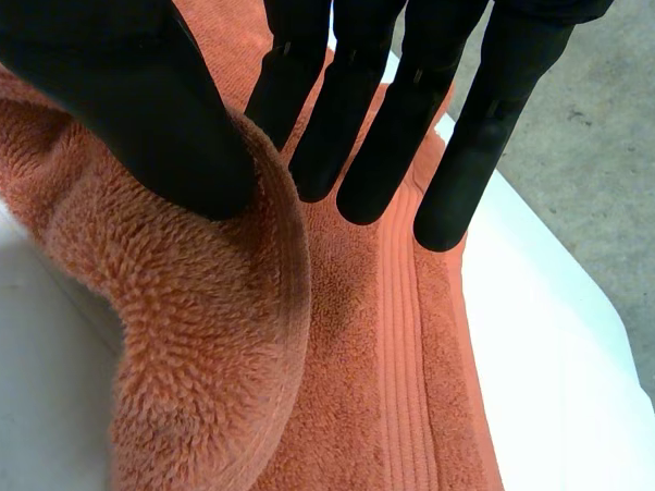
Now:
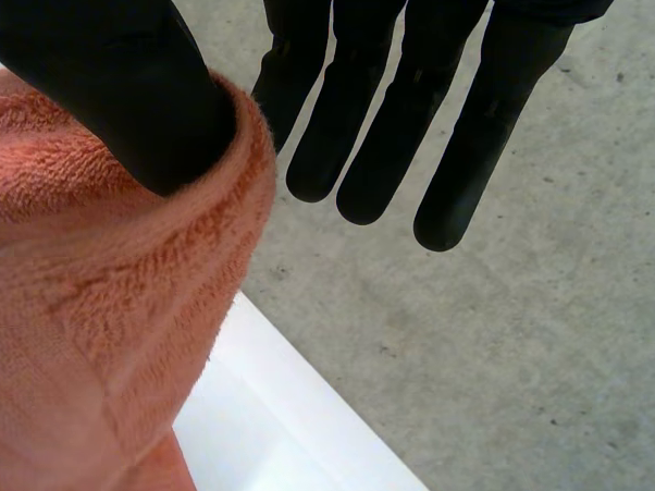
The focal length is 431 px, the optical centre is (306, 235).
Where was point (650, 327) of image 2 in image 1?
out of view
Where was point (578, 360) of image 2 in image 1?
out of view
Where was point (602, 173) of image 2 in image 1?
out of view
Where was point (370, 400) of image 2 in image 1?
[542, 181]
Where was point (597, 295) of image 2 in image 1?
out of view
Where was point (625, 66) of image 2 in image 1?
out of view
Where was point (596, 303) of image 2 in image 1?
out of view
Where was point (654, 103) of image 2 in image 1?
out of view
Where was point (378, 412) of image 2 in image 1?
[549, 195]
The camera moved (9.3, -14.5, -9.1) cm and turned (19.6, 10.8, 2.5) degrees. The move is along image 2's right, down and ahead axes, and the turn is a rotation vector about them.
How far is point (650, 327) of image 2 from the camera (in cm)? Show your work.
Match in image 1: out of view, so can't triangulate
Depth ≈ 55.7 cm
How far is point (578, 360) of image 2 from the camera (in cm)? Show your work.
Match in image 1: out of view, so can't triangulate
Depth ≈ 58.6 cm
